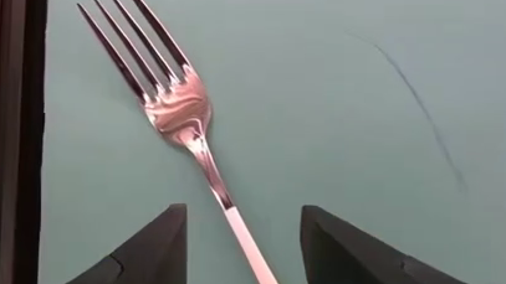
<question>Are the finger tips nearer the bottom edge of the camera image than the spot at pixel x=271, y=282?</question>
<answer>no</answer>
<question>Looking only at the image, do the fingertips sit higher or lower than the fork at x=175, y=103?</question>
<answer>lower</answer>
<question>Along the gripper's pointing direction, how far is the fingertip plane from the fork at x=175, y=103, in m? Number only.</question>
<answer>0.053</answer>
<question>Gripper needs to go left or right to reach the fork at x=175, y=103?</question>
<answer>left</answer>
